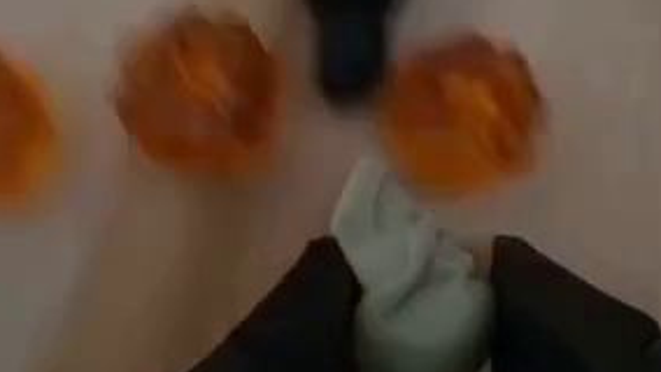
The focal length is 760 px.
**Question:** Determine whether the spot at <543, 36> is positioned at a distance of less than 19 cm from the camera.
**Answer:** yes

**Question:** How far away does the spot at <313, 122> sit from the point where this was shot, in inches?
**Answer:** roughly 4.5 in

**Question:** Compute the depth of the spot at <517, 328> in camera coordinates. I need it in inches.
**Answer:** roughly 3.4 in

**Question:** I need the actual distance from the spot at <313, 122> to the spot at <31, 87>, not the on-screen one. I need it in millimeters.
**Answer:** roughly 41 mm

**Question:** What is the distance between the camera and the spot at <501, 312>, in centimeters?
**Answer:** roughly 9.4 cm

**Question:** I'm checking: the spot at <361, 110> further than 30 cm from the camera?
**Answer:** no

